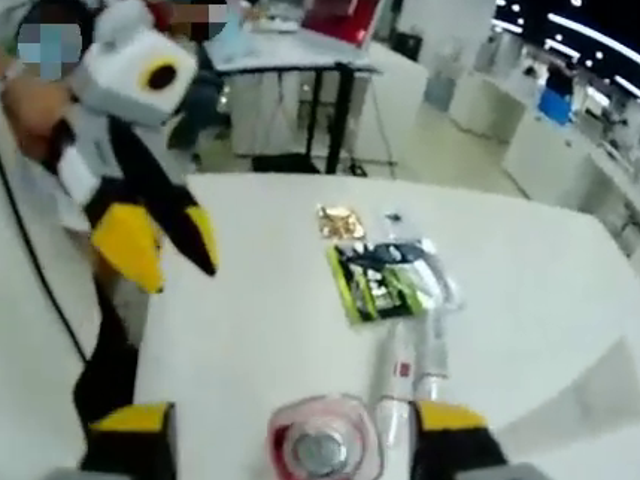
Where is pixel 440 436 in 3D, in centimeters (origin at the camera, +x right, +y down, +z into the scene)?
(3.7, 5.6, 7.3)

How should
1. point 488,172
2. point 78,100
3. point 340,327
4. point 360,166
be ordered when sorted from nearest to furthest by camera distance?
point 78,100 → point 340,327 → point 360,166 → point 488,172

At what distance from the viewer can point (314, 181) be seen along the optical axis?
504 mm

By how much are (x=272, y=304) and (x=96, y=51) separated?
0.282 m

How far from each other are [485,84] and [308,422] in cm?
371.4

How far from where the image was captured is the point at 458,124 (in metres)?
3.235

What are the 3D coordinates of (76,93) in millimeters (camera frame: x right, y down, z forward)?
(-152, -101, 139)

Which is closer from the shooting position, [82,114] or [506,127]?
[82,114]

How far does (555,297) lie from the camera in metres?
0.409

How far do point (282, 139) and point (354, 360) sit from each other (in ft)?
5.666

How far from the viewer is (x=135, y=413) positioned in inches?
3.21

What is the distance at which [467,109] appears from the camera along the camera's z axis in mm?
3021

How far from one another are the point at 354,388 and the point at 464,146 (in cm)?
316.6

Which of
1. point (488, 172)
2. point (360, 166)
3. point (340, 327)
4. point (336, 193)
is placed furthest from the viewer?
point (488, 172)

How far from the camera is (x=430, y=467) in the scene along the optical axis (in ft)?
0.207

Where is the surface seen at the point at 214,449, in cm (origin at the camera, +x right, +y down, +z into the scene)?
(-8.3, 17.0, 20.1)

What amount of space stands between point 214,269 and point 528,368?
0.379m

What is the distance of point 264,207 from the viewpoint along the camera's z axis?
0.434m

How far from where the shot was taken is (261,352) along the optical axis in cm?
27.7

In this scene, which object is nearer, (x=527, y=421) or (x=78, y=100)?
(x=78, y=100)

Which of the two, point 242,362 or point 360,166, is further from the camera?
point 360,166

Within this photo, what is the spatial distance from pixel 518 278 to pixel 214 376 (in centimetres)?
45.3

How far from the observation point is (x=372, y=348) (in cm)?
30.0
